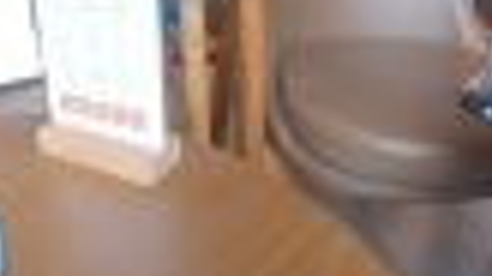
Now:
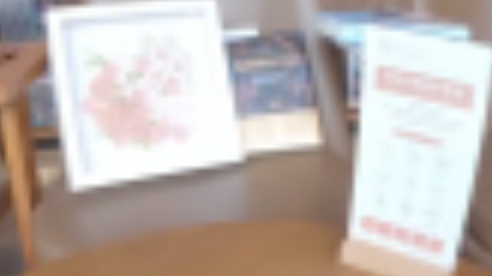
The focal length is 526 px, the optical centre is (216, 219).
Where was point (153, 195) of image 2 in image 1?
out of view
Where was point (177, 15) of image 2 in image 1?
out of view
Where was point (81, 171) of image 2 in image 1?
out of view
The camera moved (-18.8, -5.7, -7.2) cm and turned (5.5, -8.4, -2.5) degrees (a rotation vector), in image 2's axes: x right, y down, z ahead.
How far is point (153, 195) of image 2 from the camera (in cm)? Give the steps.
Match in image 1: out of view, so can't triangulate
Depth ≈ 78.9 cm
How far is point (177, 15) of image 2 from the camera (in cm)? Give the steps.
Match in image 1: out of view, so can't triangulate
Depth ≈ 82.7 cm
